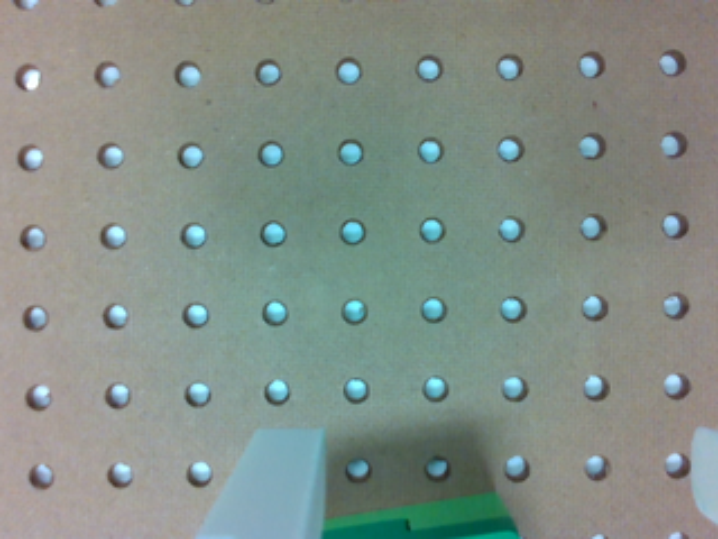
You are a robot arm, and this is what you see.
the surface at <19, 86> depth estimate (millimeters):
210
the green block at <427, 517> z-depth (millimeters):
201
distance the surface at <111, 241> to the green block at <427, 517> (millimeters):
126
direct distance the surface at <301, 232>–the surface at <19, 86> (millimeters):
96
